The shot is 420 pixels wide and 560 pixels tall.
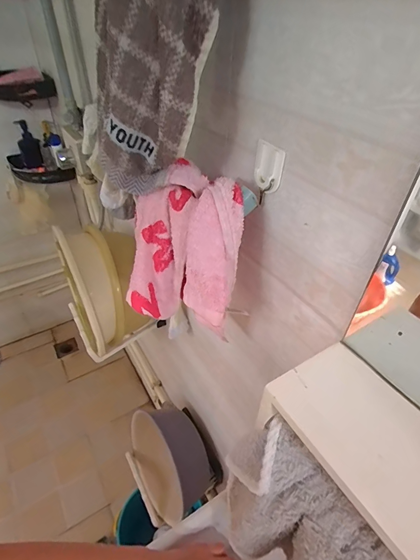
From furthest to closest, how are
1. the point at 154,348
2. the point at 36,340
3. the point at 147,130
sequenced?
the point at 36,340, the point at 154,348, the point at 147,130

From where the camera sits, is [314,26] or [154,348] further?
[154,348]

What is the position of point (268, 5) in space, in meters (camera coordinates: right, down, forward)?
(0.048, -0.228, 0.272)

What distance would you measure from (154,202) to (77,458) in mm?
1322

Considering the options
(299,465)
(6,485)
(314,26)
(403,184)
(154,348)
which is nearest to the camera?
(403,184)

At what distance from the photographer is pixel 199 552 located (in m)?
0.445

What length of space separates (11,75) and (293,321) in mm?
1159

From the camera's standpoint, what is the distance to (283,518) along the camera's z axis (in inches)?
11.72

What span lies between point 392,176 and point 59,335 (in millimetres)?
1850

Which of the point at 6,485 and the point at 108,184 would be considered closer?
the point at 108,184

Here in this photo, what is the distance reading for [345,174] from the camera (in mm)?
258

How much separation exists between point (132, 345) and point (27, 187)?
76.0cm

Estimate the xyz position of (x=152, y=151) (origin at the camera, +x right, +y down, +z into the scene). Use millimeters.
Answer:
(-62, -138, 353)

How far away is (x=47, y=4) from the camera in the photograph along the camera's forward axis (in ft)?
2.413

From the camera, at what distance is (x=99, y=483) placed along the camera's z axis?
4.177ft

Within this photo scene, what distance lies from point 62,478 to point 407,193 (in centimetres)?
152.7

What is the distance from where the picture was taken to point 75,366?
1664mm

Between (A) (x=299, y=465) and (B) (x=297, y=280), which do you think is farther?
(B) (x=297, y=280)

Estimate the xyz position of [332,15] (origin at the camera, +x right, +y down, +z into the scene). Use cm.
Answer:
(8.6, -18.5, 22.9)

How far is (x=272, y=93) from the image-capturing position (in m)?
0.299

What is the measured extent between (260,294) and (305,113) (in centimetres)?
21.8

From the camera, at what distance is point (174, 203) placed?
0.360m

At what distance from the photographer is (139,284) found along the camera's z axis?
1.348 ft
